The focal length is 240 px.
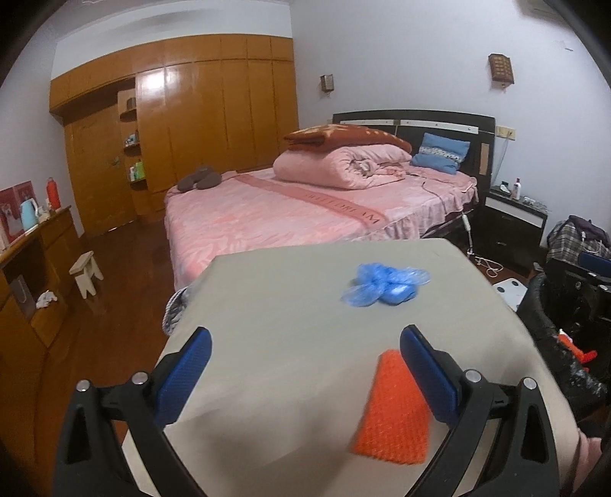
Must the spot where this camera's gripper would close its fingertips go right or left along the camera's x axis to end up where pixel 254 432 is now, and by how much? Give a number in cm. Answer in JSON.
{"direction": "left", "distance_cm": 5.1}

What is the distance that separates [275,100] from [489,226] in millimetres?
3124

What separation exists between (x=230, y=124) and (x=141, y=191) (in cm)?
150.2

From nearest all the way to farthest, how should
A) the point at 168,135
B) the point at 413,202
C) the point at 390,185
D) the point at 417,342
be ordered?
the point at 417,342 < the point at 413,202 < the point at 390,185 < the point at 168,135

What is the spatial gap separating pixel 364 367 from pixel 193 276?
1.668ft

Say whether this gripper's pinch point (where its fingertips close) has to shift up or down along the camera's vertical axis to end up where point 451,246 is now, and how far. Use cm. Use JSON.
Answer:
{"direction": "up", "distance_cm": 7.1}

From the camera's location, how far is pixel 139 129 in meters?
1.982

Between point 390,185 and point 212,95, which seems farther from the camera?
point 212,95

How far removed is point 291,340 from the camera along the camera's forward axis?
29.6cm

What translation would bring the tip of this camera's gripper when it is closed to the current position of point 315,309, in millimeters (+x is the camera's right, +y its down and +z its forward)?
(15, 38, 216)

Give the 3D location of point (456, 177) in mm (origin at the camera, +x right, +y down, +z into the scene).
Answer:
(1093, -597, 1356)

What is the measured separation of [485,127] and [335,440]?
82.45 inches

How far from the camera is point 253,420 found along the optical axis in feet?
0.649

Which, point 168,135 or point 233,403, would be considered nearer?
point 233,403

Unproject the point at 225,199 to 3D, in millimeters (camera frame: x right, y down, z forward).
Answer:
(-428, -326, 1174)

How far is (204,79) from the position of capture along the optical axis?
2137mm

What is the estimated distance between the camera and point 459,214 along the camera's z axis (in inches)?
48.99

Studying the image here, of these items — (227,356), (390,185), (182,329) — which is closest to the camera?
(227,356)

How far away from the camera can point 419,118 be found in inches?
64.88

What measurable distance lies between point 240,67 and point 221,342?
137.01 inches

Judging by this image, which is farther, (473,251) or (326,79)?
(326,79)

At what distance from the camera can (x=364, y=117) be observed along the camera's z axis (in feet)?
7.092

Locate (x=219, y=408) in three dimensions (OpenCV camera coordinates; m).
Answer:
(-0.095, 0.162, 0.208)

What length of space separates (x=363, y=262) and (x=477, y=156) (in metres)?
1.732

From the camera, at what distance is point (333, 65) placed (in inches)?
85.12

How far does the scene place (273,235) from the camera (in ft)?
2.410

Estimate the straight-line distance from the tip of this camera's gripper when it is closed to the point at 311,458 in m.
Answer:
0.151
